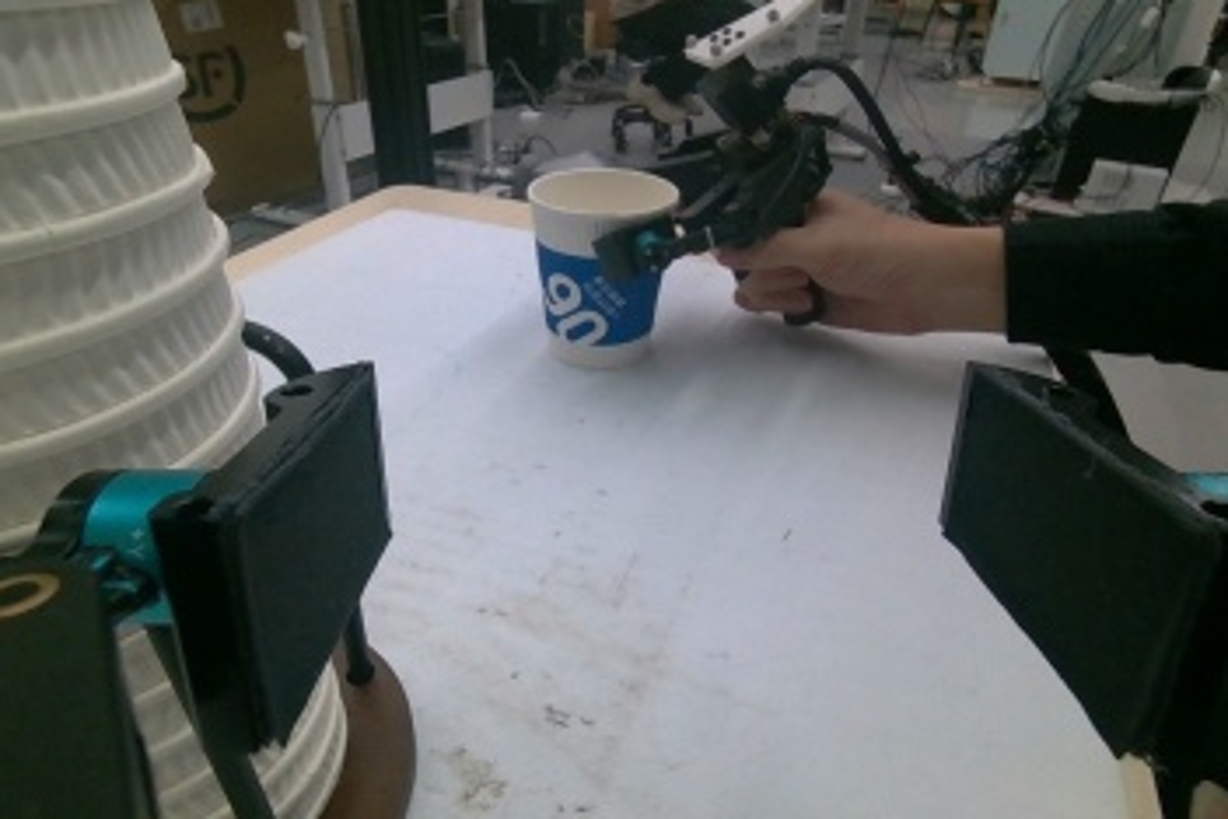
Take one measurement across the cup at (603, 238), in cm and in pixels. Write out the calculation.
Real size ≈ 10.9 cm
Opposite edges: (603, 169), (603, 365)
Size in pixels = 365 − 169 = 196 px
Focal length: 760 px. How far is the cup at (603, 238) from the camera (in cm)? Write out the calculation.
Distance = focal length × real size ÷ size in pixels = 760 × 10.9 ÷ 196 = 42.3 cm
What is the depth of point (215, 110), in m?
2.375
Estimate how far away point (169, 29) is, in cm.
221.3
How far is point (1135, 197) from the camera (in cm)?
232.6
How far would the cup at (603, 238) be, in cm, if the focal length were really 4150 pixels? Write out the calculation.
Distance = focal length × real size ÷ size in pixels = 4150 × 10.9 ÷ 196 = 230.8 cm
